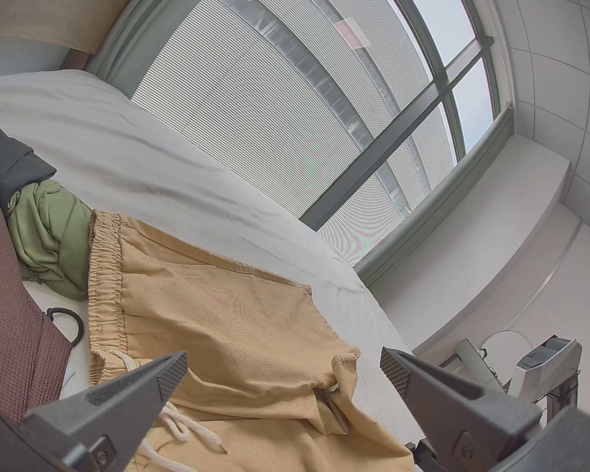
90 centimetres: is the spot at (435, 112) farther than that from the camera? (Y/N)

Y

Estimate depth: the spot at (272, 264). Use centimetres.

Depth: 50.2 centimetres.

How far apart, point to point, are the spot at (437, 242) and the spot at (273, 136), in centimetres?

It comes to 186.0 centimetres.

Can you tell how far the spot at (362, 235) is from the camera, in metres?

Its depth is about 1.810 metres.

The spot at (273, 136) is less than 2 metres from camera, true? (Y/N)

Y

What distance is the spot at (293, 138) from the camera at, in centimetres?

The camera is 122.1 centimetres from the spot at (293, 138).

